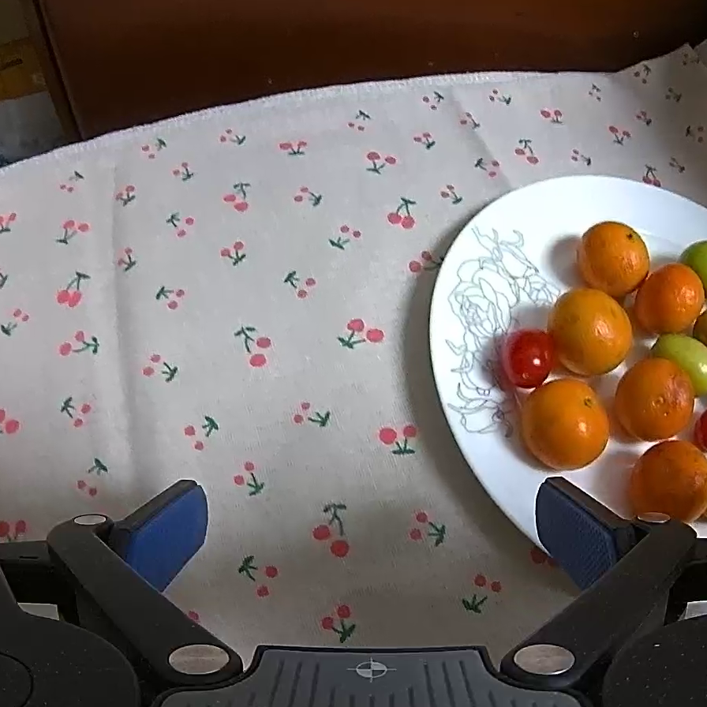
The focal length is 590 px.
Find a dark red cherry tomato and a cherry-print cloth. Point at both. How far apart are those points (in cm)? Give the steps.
Dark red cherry tomato: pixel (527, 357), depth ≈ 20.7 cm
Cherry-print cloth: pixel (80, 329), depth ≈ 22.7 cm
Difference in the image plane ≈ 17.9 cm
Depth difference = 22.7 - 20.7 = 2.0 cm
Straight-line distance = √(difference in the image plane² + depth difference²) = √(17.9² + 2.0²) = 18.0 cm
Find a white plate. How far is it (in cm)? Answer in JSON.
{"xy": [510, 261], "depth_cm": 24.7}
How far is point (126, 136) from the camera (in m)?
0.28
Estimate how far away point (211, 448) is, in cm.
20.7
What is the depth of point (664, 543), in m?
0.09
